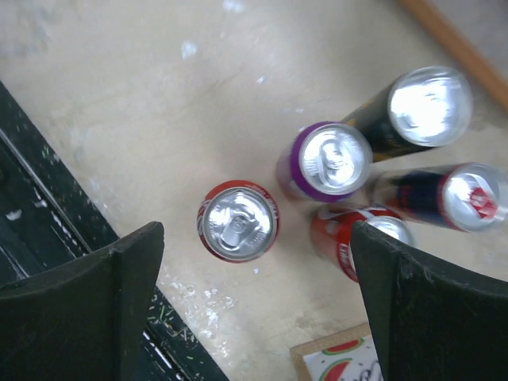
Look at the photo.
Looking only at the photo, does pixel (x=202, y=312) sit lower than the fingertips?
Yes.

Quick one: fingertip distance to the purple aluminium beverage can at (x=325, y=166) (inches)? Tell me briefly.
About 4.2 inches from the purple aluminium beverage can at (x=325, y=166).

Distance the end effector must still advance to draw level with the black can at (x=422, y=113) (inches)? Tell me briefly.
The black can at (x=422, y=113) is 3.6 inches ahead.

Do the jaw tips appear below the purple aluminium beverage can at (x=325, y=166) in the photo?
Yes.

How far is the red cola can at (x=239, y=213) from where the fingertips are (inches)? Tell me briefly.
3.2 inches, roughly.

